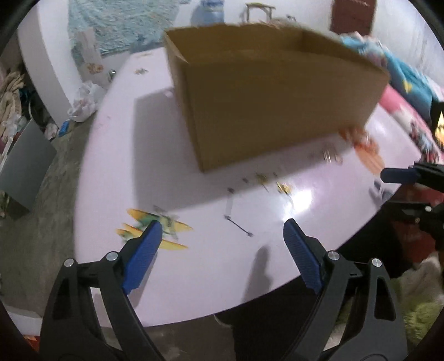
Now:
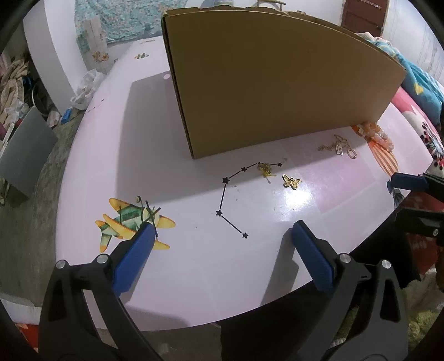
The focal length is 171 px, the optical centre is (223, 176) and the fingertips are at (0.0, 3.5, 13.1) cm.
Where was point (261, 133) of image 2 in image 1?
[258, 148]
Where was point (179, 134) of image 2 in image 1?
[187, 150]
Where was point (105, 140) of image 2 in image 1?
[117, 156]
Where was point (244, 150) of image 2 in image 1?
[244, 162]
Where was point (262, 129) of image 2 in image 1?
[259, 145]
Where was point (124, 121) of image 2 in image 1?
[133, 138]
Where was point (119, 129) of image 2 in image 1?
[130, 146]
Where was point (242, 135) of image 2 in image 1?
[242, 151]
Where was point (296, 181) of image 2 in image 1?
[288, 187]
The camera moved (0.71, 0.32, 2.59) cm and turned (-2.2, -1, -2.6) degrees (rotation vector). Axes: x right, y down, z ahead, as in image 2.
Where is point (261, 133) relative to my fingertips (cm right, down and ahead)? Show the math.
Same point in image 1: (258, 148)
Lens distortion: small
Corrected for the turn = (258, 148) rotated by (2.2, 1, 2.6) degrees = (263, 143)
Parallax in y = 143 - 133 = 10 px
Pixels from centre = 143 - 176 = -33 px
Depth = (focal length * move down - pixels from centre * move ahead) / parallax = (171 * 0.32 - (-33) * 2.59) / 10 = (54.72 - (-85.47)) / 10 = 140.19 / 10 = 14.0 cm
Right of the camera ~ 3.2 cm
Down from the camera ~ -3.7 cm
Offset = (right, down, depth) - fingertips = (3.2, -3.7, 14.0) - (0.0, 3.5, 13.1) = (3.2, -7.2, 0.9) cm
Would the fingertips close on that exact spot? no
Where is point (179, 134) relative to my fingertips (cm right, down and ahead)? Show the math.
Same point in image 1: (187, 150)
Lens distortion: small
Corrected for the turn = (187, 150) rotated by (2.2, 1, 2.6) degrees = (191, 142)
Parallax in x = 191 - 179 = 12 px
Pixels from centre = 191 - 223 = -32 px
Depth = (focal length * move right - pixels from centre * move ahead) / parallax = (171 * 0.71 - (-32) * 2.59) / 12 = (121.41 - (-82.88)) / 12 = 204.29 / 12 = 17.0 cm
Right of the camera ~ -4.5 cm
Down from the camera ~ -4.4 cm
Offset = (right, down, depth) - fingertips = (-4.5, -4.4, 17.0) - (0.0, 3.5, 13.1) = (-4.5, -7.9, 3.9) cm
Would the fingertips close on that exact spot? no
